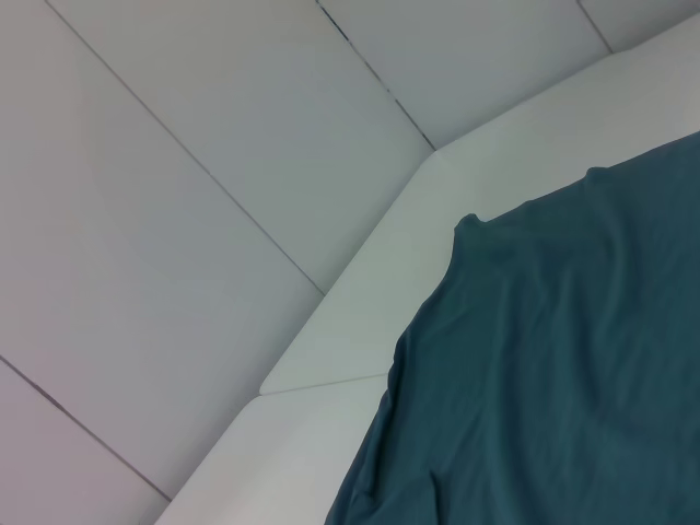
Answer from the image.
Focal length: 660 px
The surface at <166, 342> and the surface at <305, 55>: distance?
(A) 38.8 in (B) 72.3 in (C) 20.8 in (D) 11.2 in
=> (C) 20.8 in
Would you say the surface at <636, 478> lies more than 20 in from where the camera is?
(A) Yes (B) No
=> (B) No
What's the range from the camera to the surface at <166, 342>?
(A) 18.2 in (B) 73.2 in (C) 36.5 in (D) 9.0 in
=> (C) 36.5 in
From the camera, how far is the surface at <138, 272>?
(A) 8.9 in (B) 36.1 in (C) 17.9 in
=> (B) 36.1 in
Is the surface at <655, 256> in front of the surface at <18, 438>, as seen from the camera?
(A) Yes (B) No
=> (A) Yes
